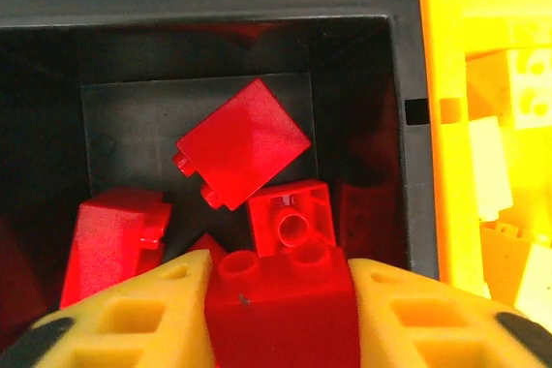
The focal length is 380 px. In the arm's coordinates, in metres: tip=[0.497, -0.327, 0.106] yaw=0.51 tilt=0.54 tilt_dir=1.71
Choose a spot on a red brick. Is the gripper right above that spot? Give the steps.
Red brick: at (278, 300)
Where the gripper would land: (284, 276)
Error right in the picture ≈ -0.006 m
Error up in the picture ≈ 0.002 m
Picture right, in the arm's axes = (cos(yaw), sin(yaw)) = (cos(0.51), sin(0.51)) = (0.873, 0.488)
Picture up, in the arm's axes = (-sin(yaw), cos(yaw)) = (-0.488, 0.873)
Move = error right · picture right + error up · picture up = -0.006 · (0.873, 0.488) + 0.002 · (-0.488, 0.873) = (-0.006, -0.001) m
Goal = tip + move = (0.497, -0.327) + (-0.006, -0.001) = (0.491, -0.328) m
Length of the move = √((-0.006)² + (-0.001)²) = 0.006 m
Lined up (within 0.02 m)? 0.006 < 0.02, so yes
